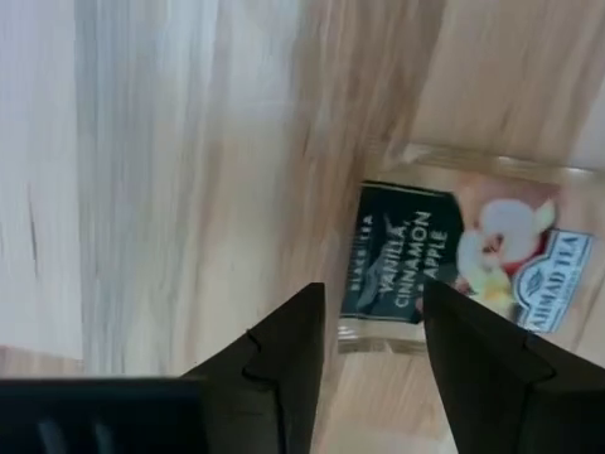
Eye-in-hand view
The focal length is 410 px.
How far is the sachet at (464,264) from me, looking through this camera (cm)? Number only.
11.3
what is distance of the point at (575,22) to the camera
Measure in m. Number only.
0.091
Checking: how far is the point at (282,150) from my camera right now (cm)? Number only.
11.0
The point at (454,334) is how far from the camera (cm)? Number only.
8.0
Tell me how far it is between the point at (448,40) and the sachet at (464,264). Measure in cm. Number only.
5.9
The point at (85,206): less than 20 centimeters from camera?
Yes
